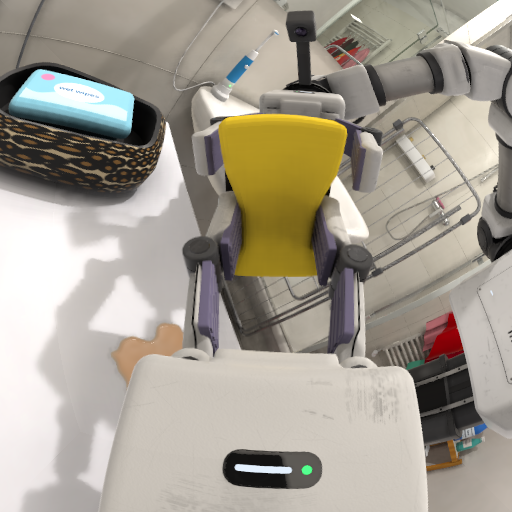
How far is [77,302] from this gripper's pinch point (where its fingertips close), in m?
0.163

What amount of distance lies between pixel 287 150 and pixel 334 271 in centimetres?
5.8

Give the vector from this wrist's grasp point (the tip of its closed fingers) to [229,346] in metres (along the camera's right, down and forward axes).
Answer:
(-0.038, 0.105, 0.110)

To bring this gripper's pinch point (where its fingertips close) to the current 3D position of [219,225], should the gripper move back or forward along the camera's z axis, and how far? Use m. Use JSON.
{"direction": "back", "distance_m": 0.021}

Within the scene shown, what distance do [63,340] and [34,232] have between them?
0.095 meters

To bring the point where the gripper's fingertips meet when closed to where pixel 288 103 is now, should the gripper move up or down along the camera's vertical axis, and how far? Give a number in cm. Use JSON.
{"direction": "up", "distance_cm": 10.5}

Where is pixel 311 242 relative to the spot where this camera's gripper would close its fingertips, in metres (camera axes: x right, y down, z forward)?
(0.020, 0.008, 0.010)

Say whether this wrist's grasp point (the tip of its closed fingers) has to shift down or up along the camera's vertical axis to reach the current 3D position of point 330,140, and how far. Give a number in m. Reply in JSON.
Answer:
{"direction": "up", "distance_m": 0.037}

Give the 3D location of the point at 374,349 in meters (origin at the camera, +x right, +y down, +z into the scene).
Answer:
(0.920, 0.726, 1.787)

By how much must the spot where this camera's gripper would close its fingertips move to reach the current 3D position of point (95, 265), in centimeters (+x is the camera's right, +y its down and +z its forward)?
(-14.9, 2.4, 5.8)

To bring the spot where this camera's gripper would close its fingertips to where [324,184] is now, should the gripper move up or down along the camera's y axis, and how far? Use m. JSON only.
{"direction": "up", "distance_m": 0.019}

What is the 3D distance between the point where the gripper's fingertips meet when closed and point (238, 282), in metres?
1.394

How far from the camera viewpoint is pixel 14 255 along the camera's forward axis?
14.3cm

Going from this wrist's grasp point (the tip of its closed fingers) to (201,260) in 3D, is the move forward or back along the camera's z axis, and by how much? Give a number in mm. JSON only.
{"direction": "back", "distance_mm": 36}

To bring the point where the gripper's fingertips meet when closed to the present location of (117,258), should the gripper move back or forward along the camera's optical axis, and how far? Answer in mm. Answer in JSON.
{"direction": "forward", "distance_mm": 76}

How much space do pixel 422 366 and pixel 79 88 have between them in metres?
0.841

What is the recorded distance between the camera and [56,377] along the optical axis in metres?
0.130

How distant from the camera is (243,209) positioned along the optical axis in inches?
4.99

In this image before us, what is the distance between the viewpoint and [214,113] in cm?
50.8

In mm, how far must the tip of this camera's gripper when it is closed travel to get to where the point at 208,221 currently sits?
1174
